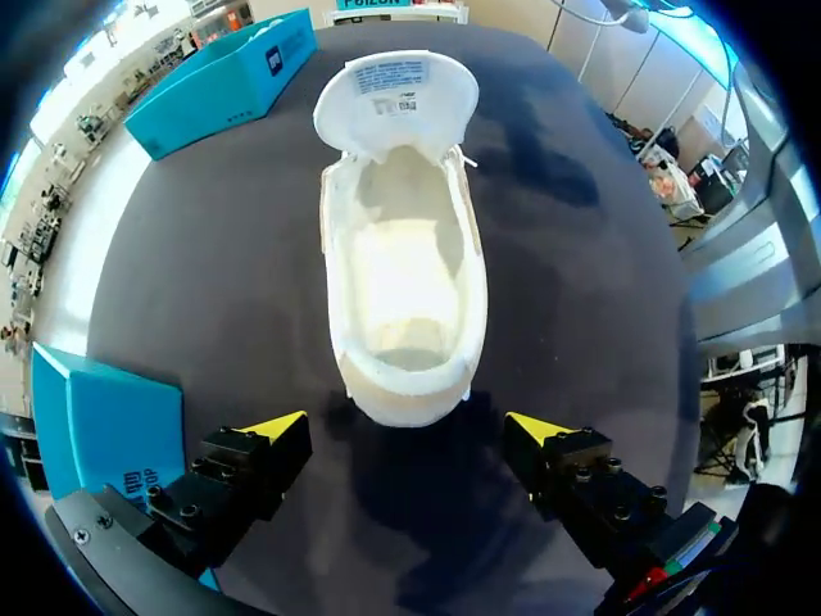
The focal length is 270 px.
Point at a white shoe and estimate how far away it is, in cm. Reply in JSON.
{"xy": [404, 257], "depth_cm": 21.9}
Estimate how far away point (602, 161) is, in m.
0.282
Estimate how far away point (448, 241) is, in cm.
21.8
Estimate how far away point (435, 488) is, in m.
0.185
